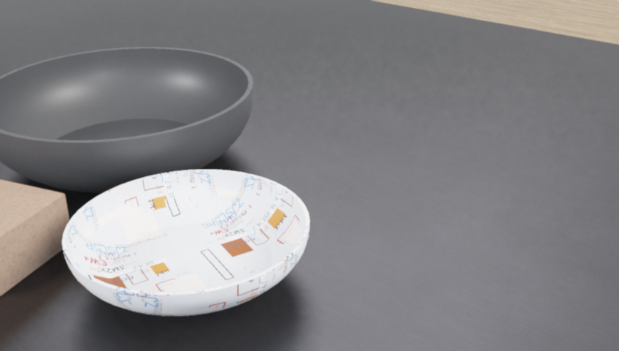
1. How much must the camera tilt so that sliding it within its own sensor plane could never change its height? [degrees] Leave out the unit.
63
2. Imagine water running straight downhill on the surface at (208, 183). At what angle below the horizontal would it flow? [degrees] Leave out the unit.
72
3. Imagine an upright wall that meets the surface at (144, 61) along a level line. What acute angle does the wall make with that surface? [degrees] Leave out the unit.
6
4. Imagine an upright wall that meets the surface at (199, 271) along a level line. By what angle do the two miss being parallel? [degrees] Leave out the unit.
90
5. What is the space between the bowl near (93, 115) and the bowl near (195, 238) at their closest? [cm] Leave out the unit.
1.1
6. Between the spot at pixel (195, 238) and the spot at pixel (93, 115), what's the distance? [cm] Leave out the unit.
18.1
